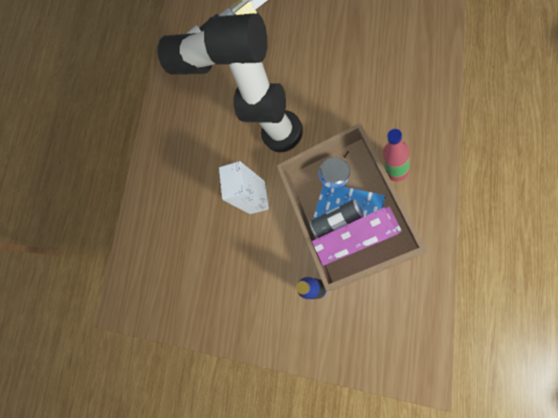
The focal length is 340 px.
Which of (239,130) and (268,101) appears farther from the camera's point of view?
(239,130)

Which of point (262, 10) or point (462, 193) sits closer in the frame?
point (262, 10)

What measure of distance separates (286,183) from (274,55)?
50.5 cm

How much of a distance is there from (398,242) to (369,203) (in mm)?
127

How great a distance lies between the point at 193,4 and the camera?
4.542ft

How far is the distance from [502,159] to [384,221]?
3.732 ft

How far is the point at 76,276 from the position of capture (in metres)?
2.33

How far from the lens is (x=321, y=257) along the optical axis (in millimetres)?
885

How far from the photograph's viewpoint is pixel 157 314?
1.11 m

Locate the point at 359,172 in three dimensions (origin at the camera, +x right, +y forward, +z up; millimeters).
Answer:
(231, 981, 103)

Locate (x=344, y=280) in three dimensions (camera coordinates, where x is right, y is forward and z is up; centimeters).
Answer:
(16.4, 85.4, -18.0)

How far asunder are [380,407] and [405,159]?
124.3cm

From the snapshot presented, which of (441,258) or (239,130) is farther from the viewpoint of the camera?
(239,130)

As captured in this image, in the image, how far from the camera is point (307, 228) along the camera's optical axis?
94.4 centimetres

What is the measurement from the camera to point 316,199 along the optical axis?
1.01 metres

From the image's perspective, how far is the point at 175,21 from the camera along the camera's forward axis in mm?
1398

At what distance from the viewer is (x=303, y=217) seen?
0.96 metres
